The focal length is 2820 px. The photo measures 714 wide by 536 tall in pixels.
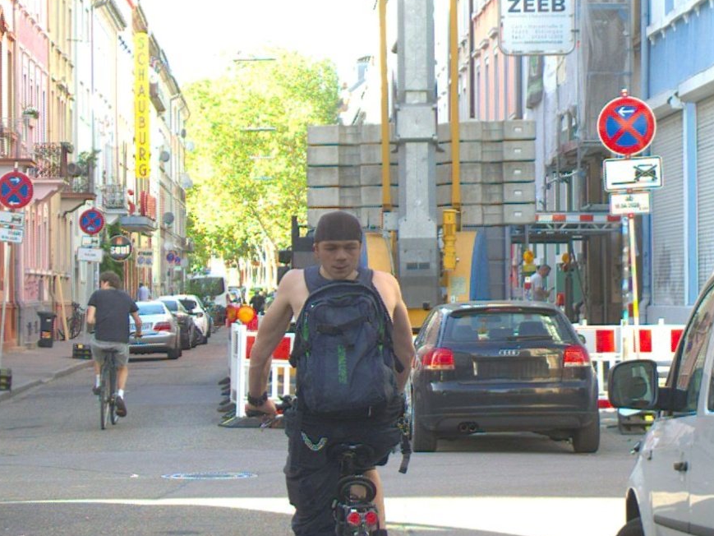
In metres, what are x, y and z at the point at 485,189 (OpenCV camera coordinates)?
(1.79, -1.08, 39.23)

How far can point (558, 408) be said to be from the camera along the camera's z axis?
25881 millimetres

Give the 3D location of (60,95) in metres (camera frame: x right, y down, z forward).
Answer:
(-8.02, -4.63, 76.13)

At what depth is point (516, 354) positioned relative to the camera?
84.5 ft

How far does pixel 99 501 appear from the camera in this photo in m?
19.8

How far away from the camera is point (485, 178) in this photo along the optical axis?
129ft

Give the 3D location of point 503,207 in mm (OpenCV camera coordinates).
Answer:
(2036, -834, 39387)

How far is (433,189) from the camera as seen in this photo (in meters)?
37.4

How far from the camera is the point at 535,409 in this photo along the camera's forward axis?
25892 mm

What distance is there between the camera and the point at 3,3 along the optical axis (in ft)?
201

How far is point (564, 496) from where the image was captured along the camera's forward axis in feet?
65.7

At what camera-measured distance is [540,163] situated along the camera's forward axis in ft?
129
